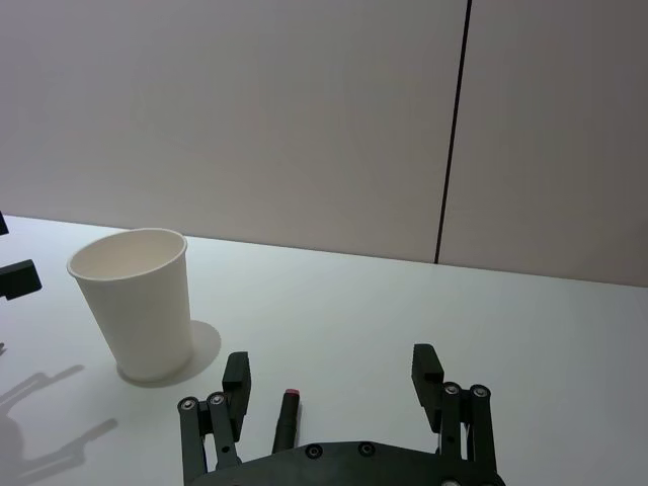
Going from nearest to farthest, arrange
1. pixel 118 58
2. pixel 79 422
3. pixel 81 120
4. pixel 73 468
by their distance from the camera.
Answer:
pixel 73 468 → pixel 79 422 → pixel 118 58 → pixel 81 120

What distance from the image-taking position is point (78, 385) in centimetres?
34.5

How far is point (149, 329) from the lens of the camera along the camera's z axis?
316mm

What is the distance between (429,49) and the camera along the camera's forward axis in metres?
0.412

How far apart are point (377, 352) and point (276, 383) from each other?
0.099 meters

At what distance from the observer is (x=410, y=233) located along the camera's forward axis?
512 millimetres

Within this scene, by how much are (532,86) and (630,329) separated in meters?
0.267

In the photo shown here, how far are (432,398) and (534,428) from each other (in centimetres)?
22.3

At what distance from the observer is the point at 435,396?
0.465 feet

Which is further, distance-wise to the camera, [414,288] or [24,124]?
[24,124]

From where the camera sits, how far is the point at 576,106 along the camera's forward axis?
1.314 feet

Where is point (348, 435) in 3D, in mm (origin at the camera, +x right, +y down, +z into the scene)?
(21, 147, 302)

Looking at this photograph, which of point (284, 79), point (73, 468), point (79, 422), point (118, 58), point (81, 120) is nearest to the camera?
point (73, 468)

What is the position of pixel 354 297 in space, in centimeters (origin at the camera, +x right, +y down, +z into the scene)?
(3.8, 6.2, 45.8)

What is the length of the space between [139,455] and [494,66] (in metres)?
0.470

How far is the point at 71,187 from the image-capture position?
23.86 inches

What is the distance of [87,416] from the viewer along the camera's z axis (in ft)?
1.039

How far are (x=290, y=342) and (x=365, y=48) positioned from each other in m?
0.319

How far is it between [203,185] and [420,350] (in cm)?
46.0

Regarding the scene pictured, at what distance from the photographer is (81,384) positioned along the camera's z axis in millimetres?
346

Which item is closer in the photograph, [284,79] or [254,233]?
[284,79]

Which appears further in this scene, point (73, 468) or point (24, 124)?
point (24, 124)

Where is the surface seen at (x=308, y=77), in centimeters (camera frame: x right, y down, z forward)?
(-1.5, -19.0, 45.4)
